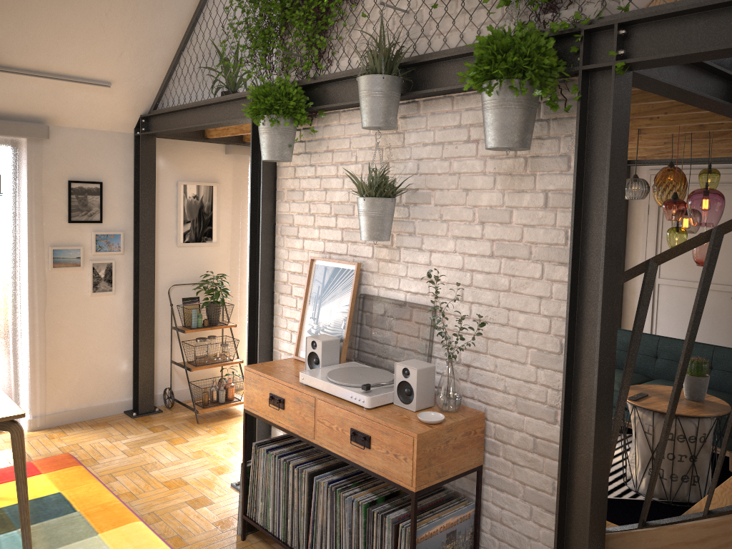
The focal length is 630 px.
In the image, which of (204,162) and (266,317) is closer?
(266,317)

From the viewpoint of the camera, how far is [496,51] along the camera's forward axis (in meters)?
2.33

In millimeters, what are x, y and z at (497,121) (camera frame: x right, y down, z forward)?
(489, -468, 2360)

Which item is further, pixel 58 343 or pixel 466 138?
pixel 58 343

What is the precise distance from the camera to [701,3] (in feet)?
6.50

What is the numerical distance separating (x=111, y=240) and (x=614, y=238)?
4.20 m

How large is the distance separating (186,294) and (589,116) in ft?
14.1

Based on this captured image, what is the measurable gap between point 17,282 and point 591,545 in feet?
14.1

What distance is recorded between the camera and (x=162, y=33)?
459cm

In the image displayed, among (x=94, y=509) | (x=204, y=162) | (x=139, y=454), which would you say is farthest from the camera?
(x=204, y=162)

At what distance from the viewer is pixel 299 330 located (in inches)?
140

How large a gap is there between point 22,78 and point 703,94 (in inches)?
167

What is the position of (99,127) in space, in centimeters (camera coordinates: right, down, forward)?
(-214, -97, 510)

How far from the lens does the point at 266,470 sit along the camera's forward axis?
325 centimetres

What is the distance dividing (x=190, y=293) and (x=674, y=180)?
13.3 feet

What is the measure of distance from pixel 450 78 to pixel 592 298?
1.15 meters

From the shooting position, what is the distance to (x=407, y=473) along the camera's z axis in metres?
2.48

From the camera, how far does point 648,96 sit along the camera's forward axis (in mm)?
3095

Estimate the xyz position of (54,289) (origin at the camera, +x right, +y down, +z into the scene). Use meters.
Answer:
(-2.45, 0.33, 4.98)

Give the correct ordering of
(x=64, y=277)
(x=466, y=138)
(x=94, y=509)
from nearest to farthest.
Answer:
(x=466, y=138) → (x=94, y=509) → (x=64, y=277)

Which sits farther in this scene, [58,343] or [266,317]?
[58,343]

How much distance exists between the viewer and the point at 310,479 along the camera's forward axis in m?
3.00

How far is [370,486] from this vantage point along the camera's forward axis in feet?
9.53
